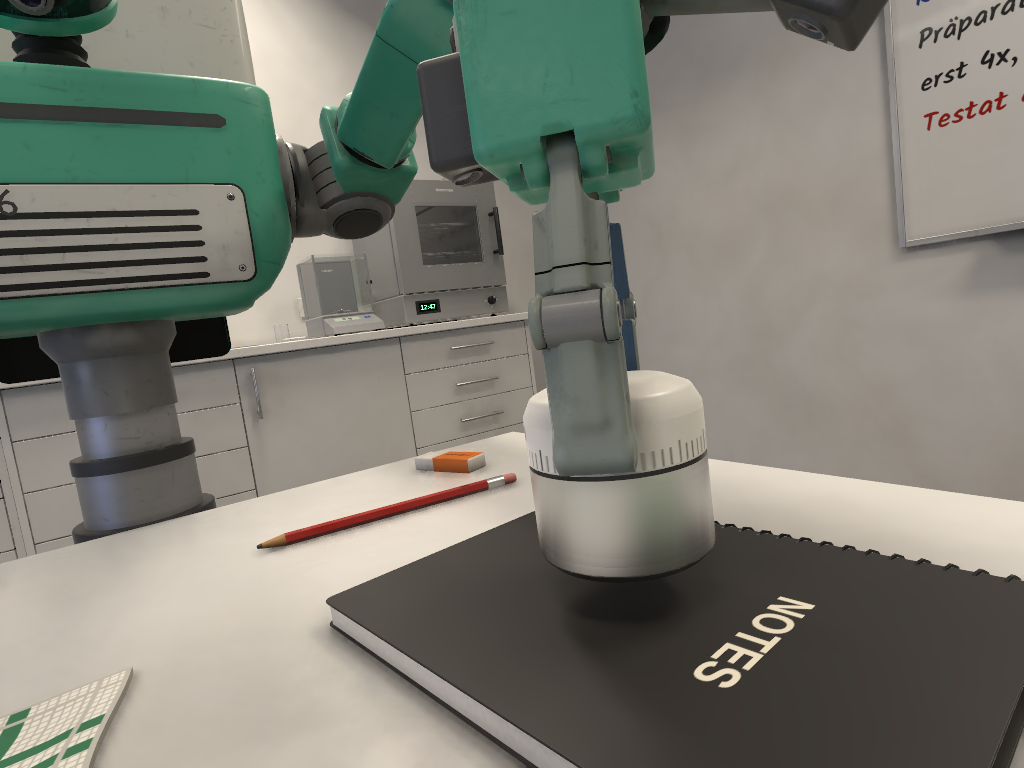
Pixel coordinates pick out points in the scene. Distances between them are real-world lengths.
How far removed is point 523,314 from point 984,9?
174.3 centimetres

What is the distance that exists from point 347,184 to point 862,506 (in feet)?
2.041

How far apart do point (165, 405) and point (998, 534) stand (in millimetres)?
727

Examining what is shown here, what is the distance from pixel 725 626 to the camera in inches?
7.38

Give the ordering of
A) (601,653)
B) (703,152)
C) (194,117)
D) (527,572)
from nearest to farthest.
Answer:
(601,653), (527,572), (194,117), (703,152)

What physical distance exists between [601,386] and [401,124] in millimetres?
549

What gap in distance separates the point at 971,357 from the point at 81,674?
2367 millimetres

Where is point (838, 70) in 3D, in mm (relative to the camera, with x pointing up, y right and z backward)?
(1105, 1151, -2102)

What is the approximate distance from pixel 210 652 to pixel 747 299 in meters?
2.606

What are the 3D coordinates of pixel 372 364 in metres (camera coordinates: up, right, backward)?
(0.072, -0.515, -2.203)

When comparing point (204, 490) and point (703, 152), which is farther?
point (703, 152)

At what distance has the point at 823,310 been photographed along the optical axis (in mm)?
2286

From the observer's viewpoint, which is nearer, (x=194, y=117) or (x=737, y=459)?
(x=194, y=117)

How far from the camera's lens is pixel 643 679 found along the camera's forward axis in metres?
0.166

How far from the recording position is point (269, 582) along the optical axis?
305 mm

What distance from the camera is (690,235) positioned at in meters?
2.726

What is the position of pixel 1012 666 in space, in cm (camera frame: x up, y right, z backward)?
(-7.2, 12.7, -15.2)

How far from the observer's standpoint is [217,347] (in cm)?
82.4

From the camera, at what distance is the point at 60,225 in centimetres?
55.9

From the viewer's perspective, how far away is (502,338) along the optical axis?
2.523 metres

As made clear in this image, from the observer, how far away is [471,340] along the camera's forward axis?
2.438 m

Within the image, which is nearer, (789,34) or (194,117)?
(194,117)

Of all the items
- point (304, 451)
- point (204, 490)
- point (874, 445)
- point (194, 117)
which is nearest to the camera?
point (194, 117)
